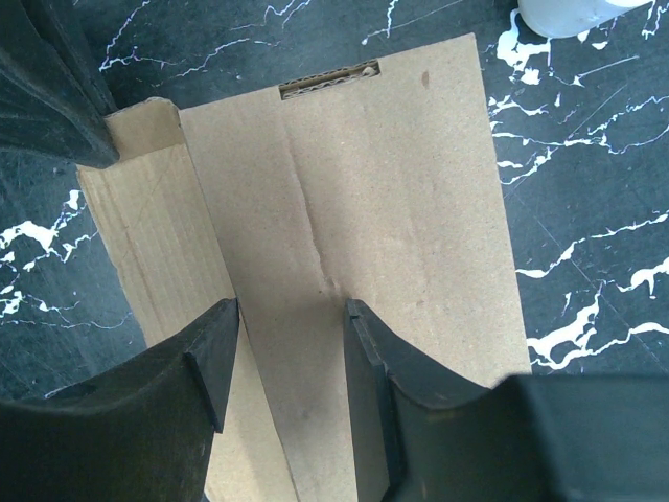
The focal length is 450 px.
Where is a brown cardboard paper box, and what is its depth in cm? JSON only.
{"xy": [318, 198], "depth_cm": 14.0}
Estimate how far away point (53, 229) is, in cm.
18.5
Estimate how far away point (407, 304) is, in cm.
14.9
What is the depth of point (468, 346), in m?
0.152
